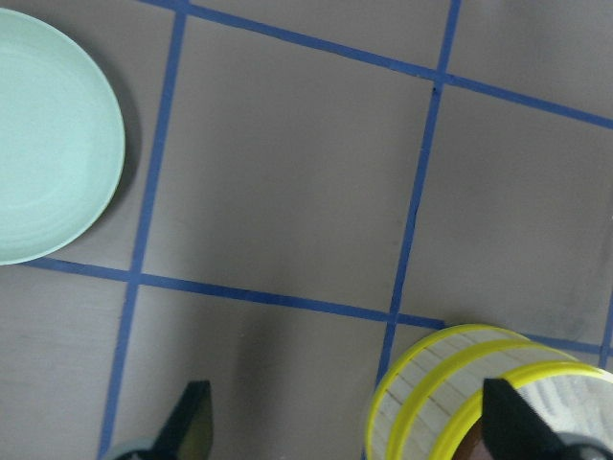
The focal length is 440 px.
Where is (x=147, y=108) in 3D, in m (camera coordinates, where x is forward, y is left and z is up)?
(0.387, 0.143, 0.105)

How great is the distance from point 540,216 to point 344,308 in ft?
0.745

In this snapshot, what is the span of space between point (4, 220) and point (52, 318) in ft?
0.298

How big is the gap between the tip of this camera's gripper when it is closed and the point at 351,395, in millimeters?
290

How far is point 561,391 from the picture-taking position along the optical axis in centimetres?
37.2

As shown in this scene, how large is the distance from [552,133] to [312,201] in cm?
26.2

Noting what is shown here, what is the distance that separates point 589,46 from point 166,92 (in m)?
0.431

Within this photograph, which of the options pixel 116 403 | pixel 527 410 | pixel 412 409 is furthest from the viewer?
pixel 116 403

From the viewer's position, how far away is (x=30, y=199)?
0.369 metres

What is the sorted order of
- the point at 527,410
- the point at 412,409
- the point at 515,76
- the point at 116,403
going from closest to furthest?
the point at 527,410 < the point at 412,409 < the point at 116,403 < the point at 515,76

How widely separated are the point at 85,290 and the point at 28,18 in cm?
22.3

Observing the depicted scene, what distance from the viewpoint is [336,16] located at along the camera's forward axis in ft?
1.357

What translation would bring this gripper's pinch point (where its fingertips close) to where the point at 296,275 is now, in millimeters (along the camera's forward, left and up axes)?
(256, 25, 15)

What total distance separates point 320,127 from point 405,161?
3.53 inches

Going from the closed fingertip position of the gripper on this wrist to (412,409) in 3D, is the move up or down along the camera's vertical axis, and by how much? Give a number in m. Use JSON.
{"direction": "down", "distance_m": 0.090}

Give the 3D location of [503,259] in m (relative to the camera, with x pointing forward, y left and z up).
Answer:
(0.453, -0.197, -0.031)

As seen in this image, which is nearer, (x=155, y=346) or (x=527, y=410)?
(x=527, y=410)

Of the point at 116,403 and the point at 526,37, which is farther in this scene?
the point at 526,37

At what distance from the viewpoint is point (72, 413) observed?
1.268 ft

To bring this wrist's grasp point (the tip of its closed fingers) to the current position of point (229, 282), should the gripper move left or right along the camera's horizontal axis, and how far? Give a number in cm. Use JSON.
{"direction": "left", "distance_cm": 8.6}

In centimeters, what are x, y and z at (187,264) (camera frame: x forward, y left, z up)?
(39.8, 11.1, -3.1)

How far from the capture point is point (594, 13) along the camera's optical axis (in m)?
0.460

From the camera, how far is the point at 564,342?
470 mm

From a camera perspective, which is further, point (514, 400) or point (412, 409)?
point (412, 409)

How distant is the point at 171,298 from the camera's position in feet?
1.304

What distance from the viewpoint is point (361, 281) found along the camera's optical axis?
1.404 ft

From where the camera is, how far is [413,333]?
0.439 m
